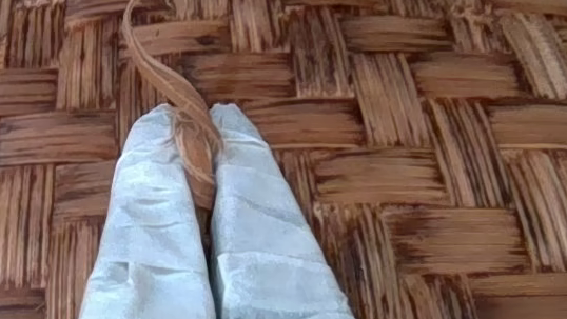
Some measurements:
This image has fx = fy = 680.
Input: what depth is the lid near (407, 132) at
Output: 0.151 meters
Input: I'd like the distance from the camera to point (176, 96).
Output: 0.136 meters
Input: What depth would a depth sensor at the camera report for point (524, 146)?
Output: 0.153 meters
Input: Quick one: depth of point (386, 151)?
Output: 0.148 meters
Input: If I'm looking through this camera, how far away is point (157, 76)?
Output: 0.144 meters
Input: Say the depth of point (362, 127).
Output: 0.150 meters
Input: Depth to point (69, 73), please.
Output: 0.151 meters
